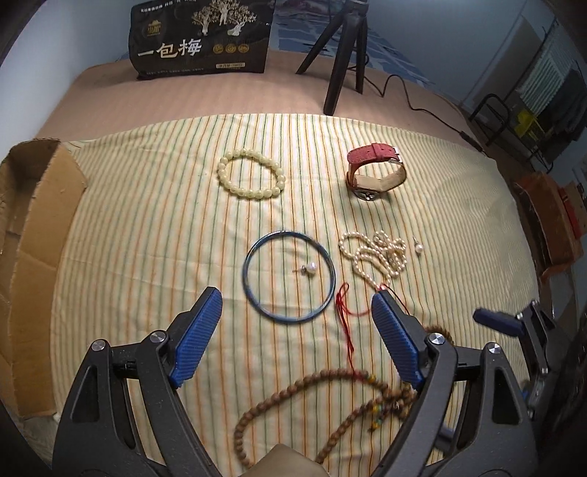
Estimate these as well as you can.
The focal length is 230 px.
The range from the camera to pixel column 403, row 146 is 0.272 m.
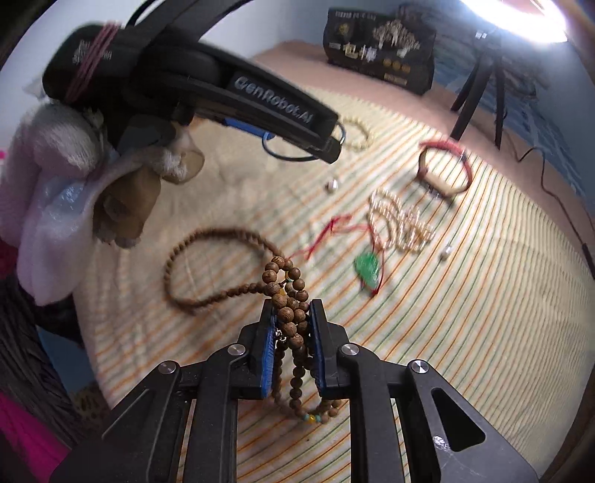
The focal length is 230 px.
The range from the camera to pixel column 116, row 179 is 0.086 m.
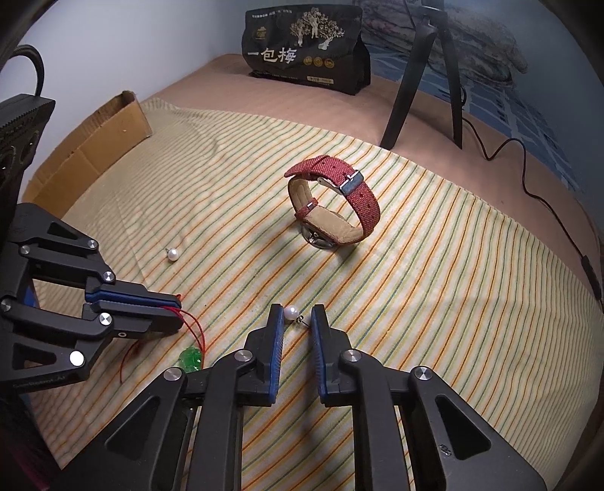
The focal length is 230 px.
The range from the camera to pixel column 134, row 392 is 0.103 m.
